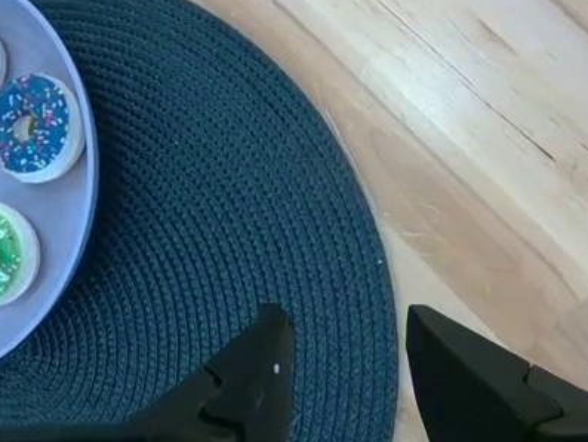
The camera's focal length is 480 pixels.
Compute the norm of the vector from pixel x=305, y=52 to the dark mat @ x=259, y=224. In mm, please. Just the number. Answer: 79
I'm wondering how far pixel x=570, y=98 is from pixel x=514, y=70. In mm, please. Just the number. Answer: 25
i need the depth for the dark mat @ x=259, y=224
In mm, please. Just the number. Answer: 212
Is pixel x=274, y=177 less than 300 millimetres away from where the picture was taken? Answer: yes
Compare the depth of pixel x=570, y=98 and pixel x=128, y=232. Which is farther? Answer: pixel x=128, y=232
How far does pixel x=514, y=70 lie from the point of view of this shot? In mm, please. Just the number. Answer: 197
